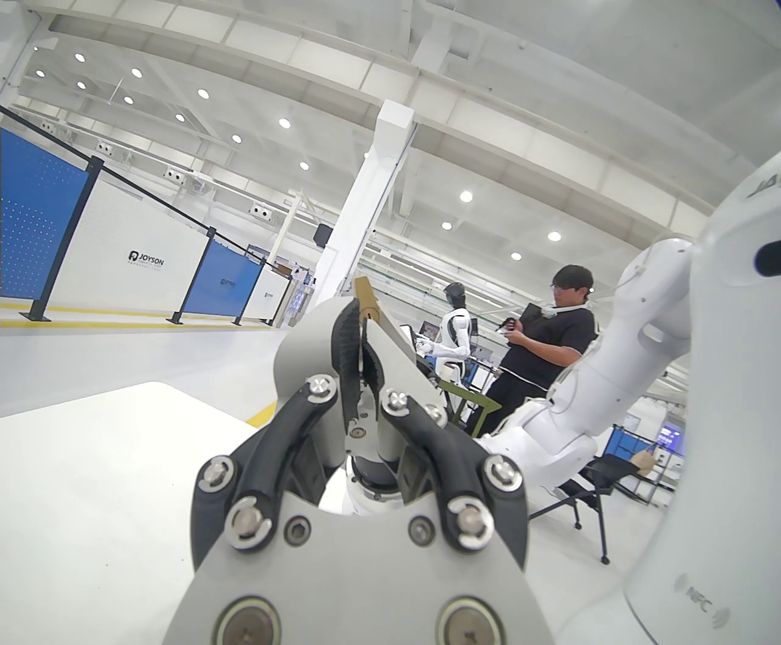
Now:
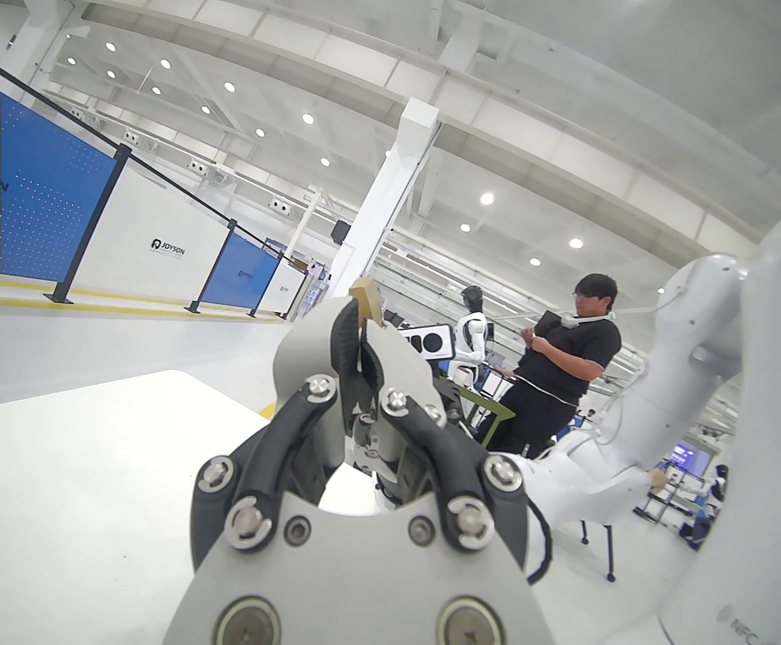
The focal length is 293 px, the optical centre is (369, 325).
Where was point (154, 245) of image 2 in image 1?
[131, 257]
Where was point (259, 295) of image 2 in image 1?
[243, 302]
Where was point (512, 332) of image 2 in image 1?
[497, 326]
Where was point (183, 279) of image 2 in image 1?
[164, 290]
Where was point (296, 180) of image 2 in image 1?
[276, 185]
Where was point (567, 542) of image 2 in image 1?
[560, 527]
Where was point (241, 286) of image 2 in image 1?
[224, 294]
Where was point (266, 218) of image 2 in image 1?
[247, 225]
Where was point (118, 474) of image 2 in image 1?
[100, 488]
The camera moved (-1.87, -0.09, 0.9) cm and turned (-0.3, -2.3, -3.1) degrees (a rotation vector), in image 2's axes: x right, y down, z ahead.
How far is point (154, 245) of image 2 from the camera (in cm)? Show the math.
In image 1: (131, 257)
Lens distortion: too large to triangulate
Estimated depth ~ 246.3 cm
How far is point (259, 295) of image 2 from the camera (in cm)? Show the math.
In image 1: (243, 302)
Lens distortion: small
Without the rotation = (243, 302) rotated by (0.3, 2.3, 3.1) degrees = (258, 294)
Shift in x = 258 - 259 = -1 px, too small to triangulate
Estimated depth ~ 445.8 cm
